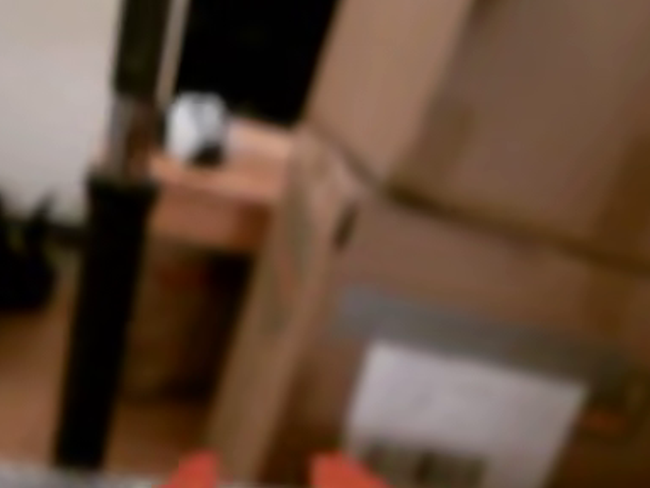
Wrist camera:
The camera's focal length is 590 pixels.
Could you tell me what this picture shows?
It is a blurry indoor view of a large brown cardboard box with a white label, next to a black upright pole, with a wooden surface holding a white and dark object behind them and two red tips at the bottom edge.
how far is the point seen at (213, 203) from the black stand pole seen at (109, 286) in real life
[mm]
about 570 mm
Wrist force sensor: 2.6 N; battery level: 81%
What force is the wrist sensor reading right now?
The wrist force sensor reads 2.6 N.
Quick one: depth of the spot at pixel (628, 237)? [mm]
about 535 mm
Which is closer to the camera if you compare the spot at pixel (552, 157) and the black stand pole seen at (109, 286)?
the black stand pole seen at (109, 286)
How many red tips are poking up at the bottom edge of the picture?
There are two red tips at the bottom edge.
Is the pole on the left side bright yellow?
No, the pole is black.
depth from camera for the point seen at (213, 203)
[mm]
about 876 mm
